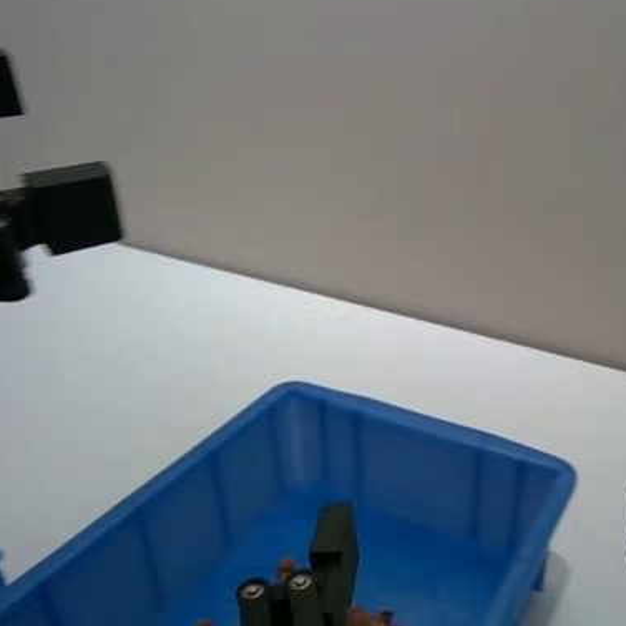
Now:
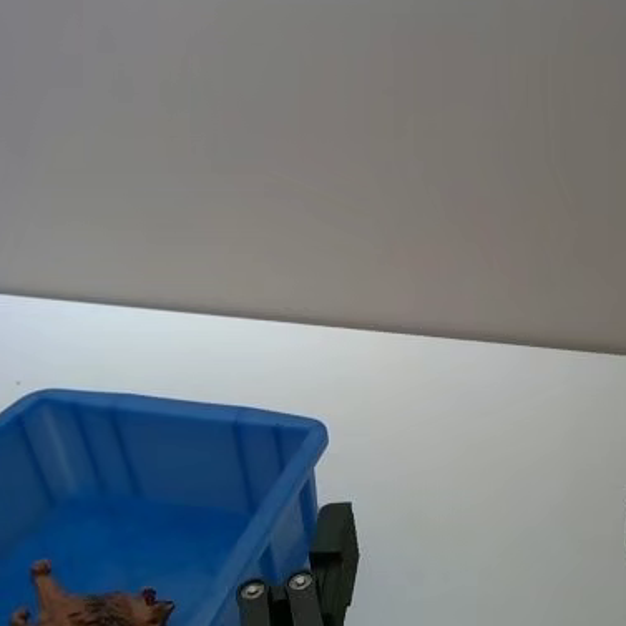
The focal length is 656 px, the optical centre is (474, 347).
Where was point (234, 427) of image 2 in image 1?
[478, 454]
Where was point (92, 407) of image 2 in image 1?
[337, 406]
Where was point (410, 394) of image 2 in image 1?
[624, 436]
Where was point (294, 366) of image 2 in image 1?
[502, 385]
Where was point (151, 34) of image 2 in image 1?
[417, 39]
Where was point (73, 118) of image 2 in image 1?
[325, 114]
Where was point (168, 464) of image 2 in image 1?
[398, 475]
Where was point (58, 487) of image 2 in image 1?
[289, 477]
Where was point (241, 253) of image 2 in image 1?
[459, 262]
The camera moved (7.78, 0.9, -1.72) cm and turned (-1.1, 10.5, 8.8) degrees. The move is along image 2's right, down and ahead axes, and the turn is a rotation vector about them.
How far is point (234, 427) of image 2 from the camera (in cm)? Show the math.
Match in image 1: (478, 454)
Lens distortion: small
Without the rotation = (478, 454) rotated by (1.1, -10.5, -8.8) degrees = (373, 450)
Parallax in x = 373 − 234 = 139 px
Pixels from centre = 373 − 474 = -101 px
Depth = (focal length × move right − pixels from centre × move ahead) / parallax = (656 × 7.78 − (-101) × (-1.72)) / 139 = (5103.68 − 173.72) / 139 = 4929.96 / 139 = 35.5 cm
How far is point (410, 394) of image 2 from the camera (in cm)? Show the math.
Match in image 1: (624, 436)
Lens distortion: small
Without the rotation = (624, 436) rotated by (1.1, -10.5, -8.8) degrees = (512, 407)
Parallax in x = 512 − 410 = 102 px
Pixels from centre = 512 − 474 = 38 px
Depth = (focal length × move right − pixels from centre × move ahead) / parallax = (656 × 7.78 − 38 × (-1.72)) / 102 = (5103.68 − (-65.36)) / 102 = 5169.04 / 102 = 50.7 cm
